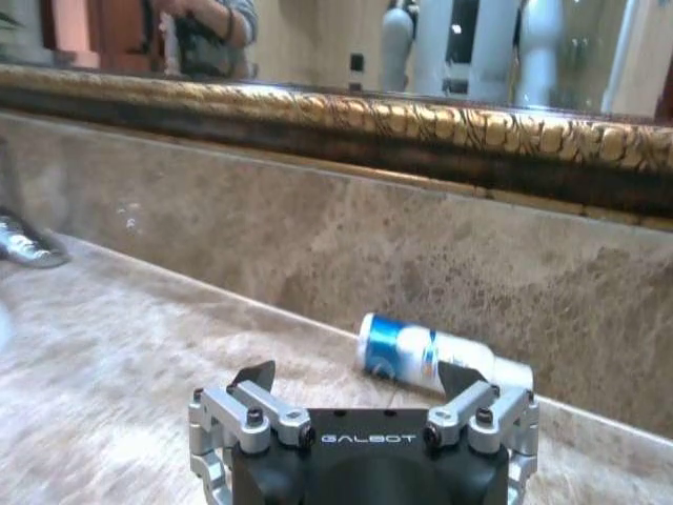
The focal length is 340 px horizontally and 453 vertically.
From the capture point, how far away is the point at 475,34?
3.170 feet

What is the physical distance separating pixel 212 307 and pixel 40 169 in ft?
1.17

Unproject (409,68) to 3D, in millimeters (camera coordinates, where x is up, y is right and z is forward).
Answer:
(477, 232, 1135)

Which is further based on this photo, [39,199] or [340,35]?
[340,35]

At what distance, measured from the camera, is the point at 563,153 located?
256 millimetres

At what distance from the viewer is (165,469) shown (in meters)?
0.20

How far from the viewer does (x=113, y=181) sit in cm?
45.1

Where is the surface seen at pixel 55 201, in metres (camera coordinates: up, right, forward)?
(0.065, -0.421, 0.501)

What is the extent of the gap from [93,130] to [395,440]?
512 millimetres

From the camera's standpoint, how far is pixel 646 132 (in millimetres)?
236

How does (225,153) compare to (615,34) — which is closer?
(225,153)

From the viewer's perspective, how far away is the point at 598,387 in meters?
0.28

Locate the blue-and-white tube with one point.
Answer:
(444, 356)

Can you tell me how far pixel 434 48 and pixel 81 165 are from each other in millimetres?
921

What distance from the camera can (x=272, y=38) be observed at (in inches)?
89.24

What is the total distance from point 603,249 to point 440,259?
12.4 centimetres

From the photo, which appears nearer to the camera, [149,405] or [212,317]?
[149,405]

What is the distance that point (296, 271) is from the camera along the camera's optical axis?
37.1 centimetres
